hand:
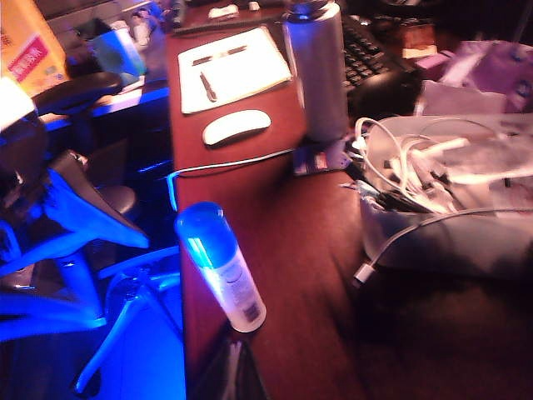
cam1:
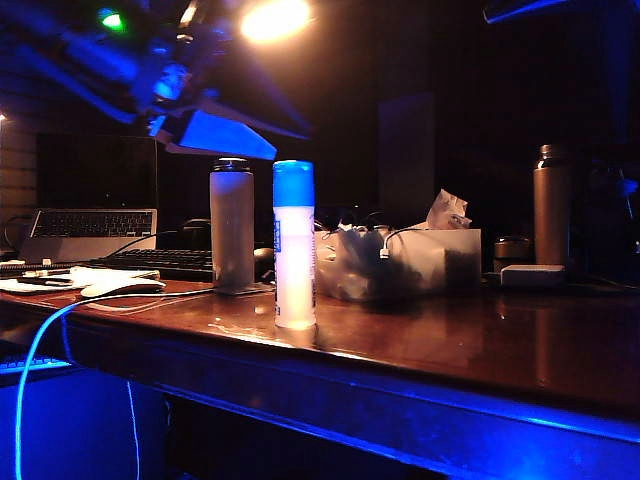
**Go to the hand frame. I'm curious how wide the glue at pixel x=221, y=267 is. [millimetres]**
Somewhere near 38 millimeters.

